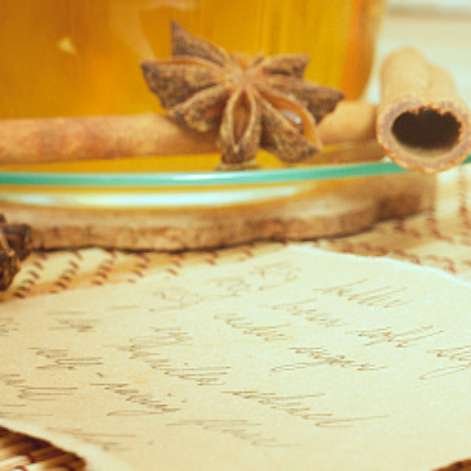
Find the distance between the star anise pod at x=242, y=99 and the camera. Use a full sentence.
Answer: Looking through the camera, the star anise pod at x=242, y=99 is about 0.283 m away.
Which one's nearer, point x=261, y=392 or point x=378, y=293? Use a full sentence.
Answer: Looking at point x=261, y=392 and point x=378, y=293, the camera sits closer to point x=261, y=392.
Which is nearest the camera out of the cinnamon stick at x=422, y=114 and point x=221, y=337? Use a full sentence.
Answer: In the depth comparison of the cinnamon stick at x=422, y=114 and point x=221, y=337, the closer one is point x=221, y=337.
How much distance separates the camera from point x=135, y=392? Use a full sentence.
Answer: In camera coordinates, point x=135, y=392 has a depth of 0.215 m.
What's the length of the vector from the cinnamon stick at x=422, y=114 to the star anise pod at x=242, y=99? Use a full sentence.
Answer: The vector from the cinnamon stick at x=422, y=114 to the star anise pod at x=242, y=99 has a length of 0.030 m.
